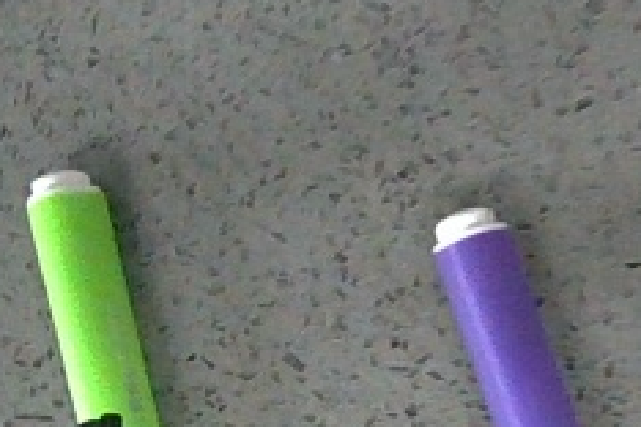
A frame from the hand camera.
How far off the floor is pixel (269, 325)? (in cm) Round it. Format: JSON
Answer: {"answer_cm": 0}
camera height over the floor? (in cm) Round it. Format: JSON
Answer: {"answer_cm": 22}
